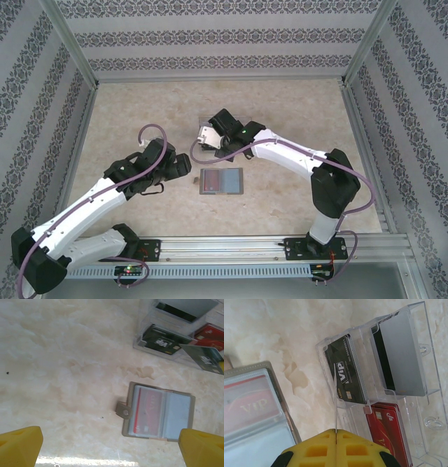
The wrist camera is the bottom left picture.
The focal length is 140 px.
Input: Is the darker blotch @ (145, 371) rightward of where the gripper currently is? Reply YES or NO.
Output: YES
